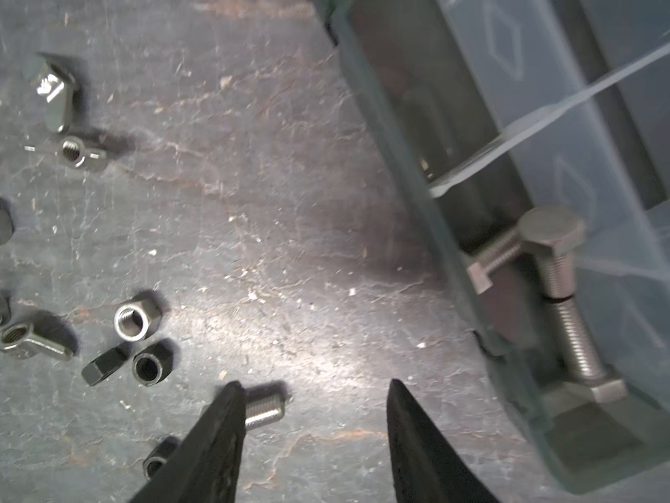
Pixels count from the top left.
I'm checking: the spot at <380, 406> further than 27 centimeters from the camera?
A: Yes
B: No
B

what is distance of the spot at <24, 319> to the camera
A: 5.6 centimeters
B: 10.2 centimeters
C: 18.5 centimeters
D: 3.1 centimeters
C

How far away from the viewer does the spot at <548, 32> sit?
A: 23.4 centimeters
B: 10.7 centimeters
B

Could you check if the spot at <539, 165> is closer to the camera than 20 centimeters?
A: Yes
B: No
A

